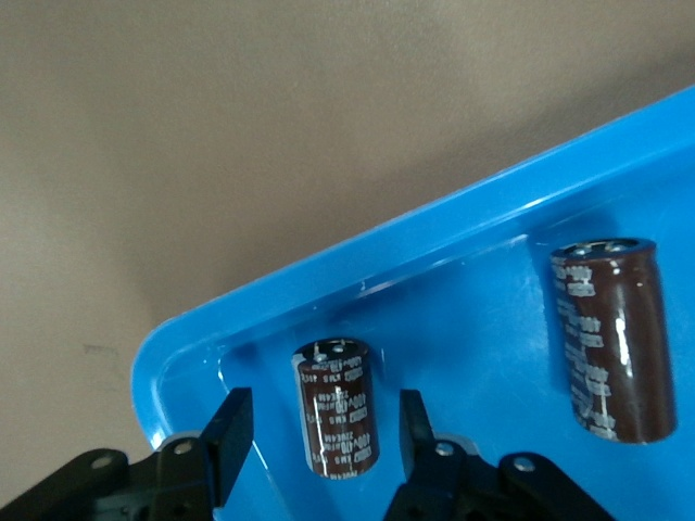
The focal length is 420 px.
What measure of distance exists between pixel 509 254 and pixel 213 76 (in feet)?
0.440

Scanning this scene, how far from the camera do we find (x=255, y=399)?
0.187 metres

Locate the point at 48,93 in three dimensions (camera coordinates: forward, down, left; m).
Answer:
(0.184, -0.076, 0.134)

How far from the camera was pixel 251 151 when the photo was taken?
170 mm

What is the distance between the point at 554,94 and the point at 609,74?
0.058ft

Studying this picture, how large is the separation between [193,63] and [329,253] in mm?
101

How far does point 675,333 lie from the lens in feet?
0.484

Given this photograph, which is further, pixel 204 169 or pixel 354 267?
pixel 204 169

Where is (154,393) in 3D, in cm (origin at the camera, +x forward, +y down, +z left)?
(16.5, 5.1, 7.7)

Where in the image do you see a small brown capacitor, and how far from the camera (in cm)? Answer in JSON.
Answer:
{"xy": [337, 409], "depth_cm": 14.8}

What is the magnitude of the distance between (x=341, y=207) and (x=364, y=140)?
0.027m

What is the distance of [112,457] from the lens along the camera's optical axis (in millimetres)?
108

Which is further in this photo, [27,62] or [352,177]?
[27,62]

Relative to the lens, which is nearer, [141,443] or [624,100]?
[624,100]

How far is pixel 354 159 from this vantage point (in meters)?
0.162

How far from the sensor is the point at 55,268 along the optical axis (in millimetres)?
202

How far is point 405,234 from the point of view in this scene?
129 millimetres

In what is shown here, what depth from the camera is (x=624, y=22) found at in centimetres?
13.4
